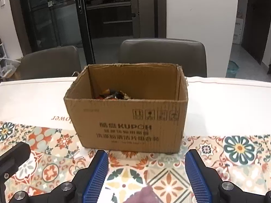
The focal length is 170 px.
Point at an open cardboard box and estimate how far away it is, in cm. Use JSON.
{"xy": [127, 117], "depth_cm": 30.2}
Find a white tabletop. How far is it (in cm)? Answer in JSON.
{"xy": [240, 106], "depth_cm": 48.9}
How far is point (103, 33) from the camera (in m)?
3.177
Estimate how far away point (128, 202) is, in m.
0.287
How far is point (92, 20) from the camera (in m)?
2.994
